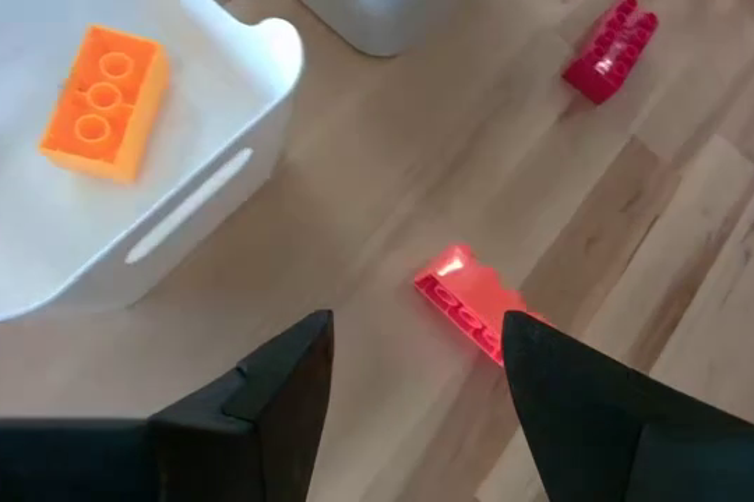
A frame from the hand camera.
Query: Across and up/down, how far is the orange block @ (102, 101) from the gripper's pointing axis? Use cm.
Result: Left 13.6cm, then up 5.2cm
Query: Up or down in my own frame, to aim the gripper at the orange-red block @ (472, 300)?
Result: Down
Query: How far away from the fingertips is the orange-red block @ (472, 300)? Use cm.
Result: Around 10.0cm
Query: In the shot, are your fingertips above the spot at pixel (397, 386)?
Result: Yes
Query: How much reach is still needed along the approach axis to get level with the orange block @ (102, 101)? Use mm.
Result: Around 114mm
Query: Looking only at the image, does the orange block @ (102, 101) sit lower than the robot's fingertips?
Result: No
